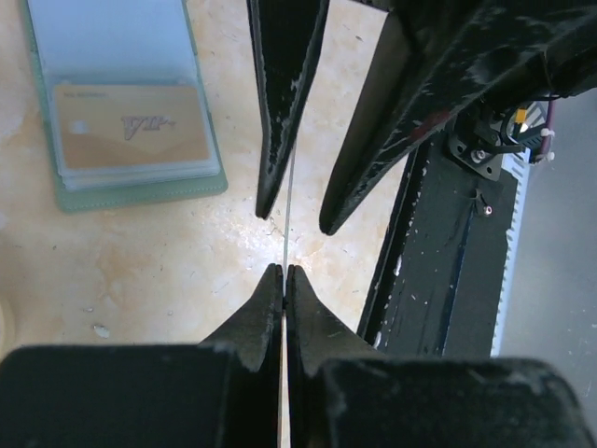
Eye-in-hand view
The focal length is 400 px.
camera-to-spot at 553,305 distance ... 0.413 m
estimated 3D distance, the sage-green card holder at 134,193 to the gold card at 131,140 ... 0.033 m
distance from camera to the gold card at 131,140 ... 0.243 m
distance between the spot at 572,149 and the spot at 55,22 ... 0.537 m
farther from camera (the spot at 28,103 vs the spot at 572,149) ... the spot at 572,149
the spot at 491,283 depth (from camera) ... 0.375 m
